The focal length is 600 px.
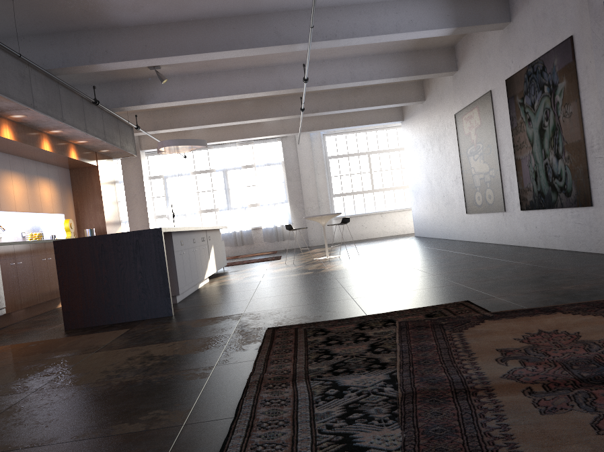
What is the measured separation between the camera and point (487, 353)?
9.93 feet

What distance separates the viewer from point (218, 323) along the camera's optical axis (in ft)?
18.1

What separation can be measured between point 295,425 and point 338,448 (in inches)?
13.4

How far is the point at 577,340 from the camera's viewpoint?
3056 mm

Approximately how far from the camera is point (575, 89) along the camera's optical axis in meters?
7.21

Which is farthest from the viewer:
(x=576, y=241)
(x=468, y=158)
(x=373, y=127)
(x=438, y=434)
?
(x=373, y=127)

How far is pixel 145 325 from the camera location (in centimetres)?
603

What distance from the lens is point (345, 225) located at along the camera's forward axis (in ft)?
67.1

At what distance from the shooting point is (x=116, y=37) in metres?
8.80

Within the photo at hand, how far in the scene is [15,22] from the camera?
8.23 metres

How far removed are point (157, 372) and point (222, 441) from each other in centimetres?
154

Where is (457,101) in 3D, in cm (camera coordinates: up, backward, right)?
(255, -1207, 319)

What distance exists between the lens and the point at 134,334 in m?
5.51

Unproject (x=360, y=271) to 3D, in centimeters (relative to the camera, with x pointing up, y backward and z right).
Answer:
(-68, -878, 86)

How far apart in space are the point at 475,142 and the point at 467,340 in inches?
336

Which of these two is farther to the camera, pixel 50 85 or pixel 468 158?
pixel 468 158

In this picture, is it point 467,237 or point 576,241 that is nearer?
point 576,241

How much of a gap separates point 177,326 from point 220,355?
1.76 m

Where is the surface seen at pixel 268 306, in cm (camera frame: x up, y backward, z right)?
(-84, -623, -35)

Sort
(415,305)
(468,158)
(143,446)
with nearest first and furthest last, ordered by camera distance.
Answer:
1. (143,446)
2. (415,305)
3. (468,158)

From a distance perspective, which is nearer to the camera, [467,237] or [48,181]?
[48,181]

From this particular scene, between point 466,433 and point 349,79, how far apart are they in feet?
34.2

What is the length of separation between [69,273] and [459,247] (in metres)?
7.07
